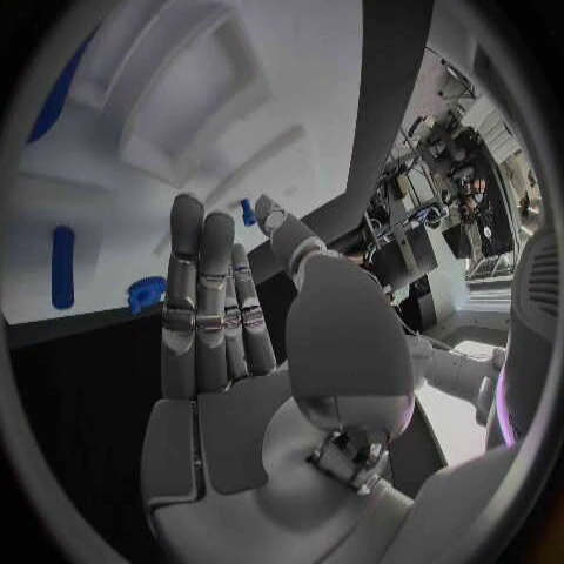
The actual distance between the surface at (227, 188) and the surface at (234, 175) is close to 0.014 meters.
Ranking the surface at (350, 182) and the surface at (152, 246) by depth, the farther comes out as the surface at (350, 182).
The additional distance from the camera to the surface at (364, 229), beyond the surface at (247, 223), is 1.129 meters.
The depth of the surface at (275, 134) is 0.098 meters.
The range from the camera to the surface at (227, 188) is 0.126 meters.
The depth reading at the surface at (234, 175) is 0.116 meters.
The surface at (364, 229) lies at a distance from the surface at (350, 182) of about 1.267 meters.
